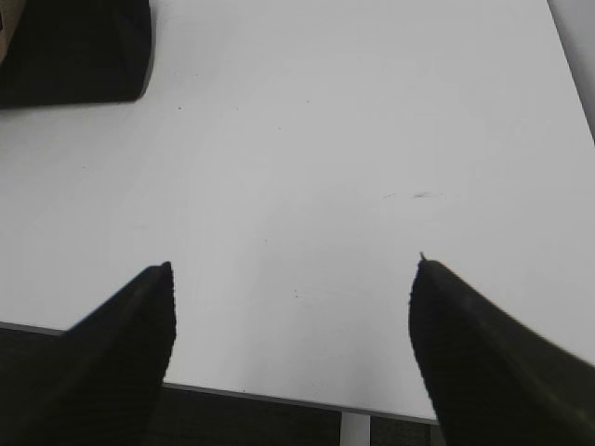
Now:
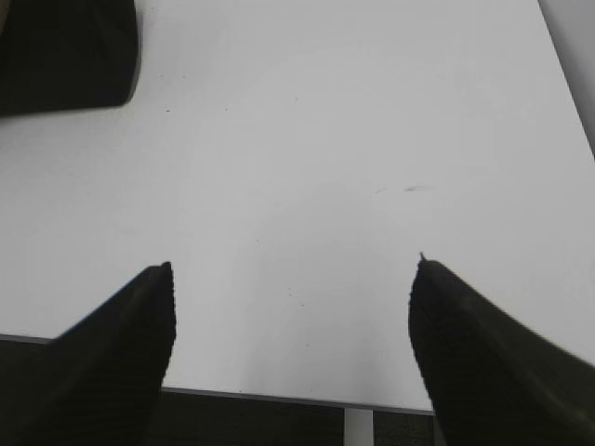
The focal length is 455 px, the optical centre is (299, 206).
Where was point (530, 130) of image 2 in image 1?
[539, 141]
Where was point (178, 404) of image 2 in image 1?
[175, 401]
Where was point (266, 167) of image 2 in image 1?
[274, 168]
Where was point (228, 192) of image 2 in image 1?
[235, 192]
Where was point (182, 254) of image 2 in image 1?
[188, 251]
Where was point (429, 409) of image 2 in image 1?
[429, 413]
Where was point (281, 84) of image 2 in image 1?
[292, 86]
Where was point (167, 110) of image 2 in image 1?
[178, 107]
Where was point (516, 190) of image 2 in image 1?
[523, 200]
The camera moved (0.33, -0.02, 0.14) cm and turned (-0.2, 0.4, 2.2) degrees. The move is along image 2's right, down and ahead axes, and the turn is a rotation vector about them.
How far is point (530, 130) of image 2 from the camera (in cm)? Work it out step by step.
In image 1: (539, 141)
Lens distortion: small
Without the rotation = (539, 141) rotated by (0.2, -0.4, -2.2) degrees = (532, 131)
Disparity in x = 532 - 530 = 2 px, too small to triangulate
Estimated depth ≈ 43.2 cm
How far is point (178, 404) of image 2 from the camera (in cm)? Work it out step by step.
In image 1: (175, 401)
Lens distortion: small
Without the rotation = (175, 401) rotated by (0.2, -0.4, -2.2) degrees = (179, 404)
Disparity in x = 179 - 178 = 1 px, too small to triangulate
Estimated depth ≈ 98.4 cm
